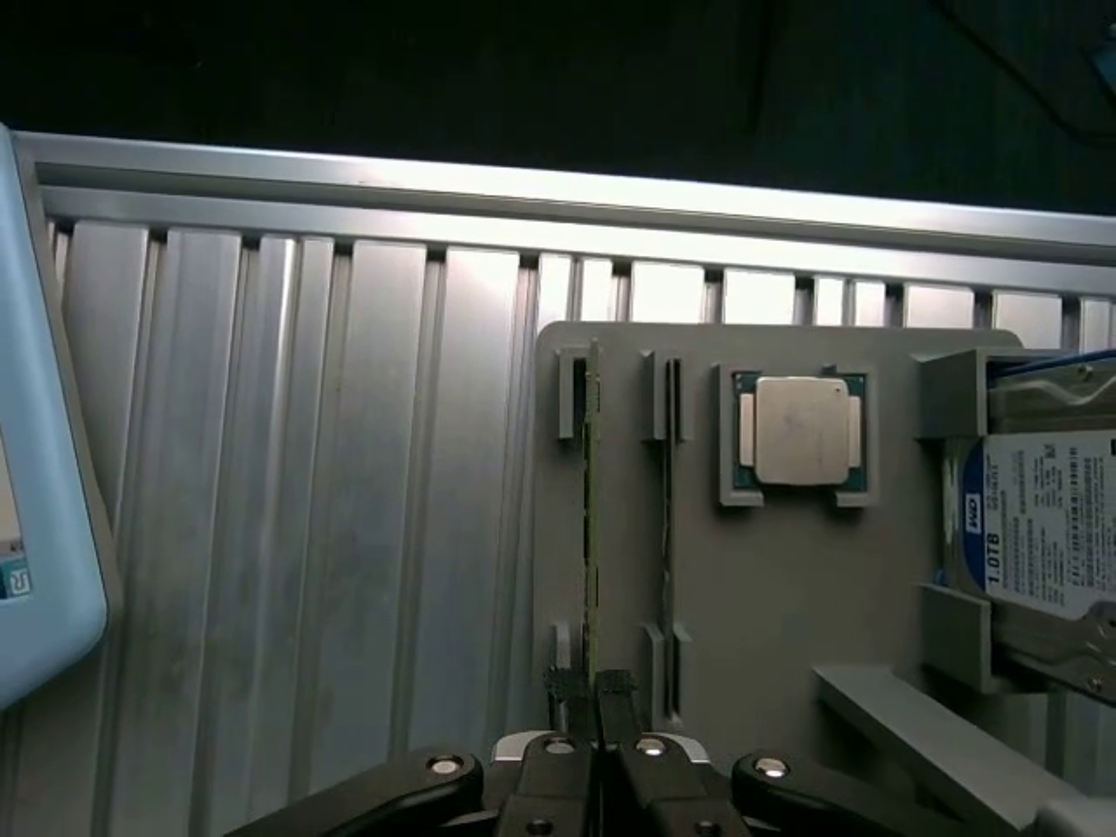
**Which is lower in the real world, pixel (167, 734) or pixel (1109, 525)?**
Pixel (167, 734) is lower.

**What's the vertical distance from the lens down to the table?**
It's 290 mm up.

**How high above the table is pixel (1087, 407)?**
It's 89 mm up.

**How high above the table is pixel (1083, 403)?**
It's 87 mm up.

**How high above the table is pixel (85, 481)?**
It's 32 mm up.

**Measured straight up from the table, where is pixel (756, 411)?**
It's 21 mm up.

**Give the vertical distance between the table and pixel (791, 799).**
Its height is 195 mm.

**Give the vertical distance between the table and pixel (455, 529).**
Its height is 0 mm.

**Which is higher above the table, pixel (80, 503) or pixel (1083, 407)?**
Pixel (1083, 407) is higher.

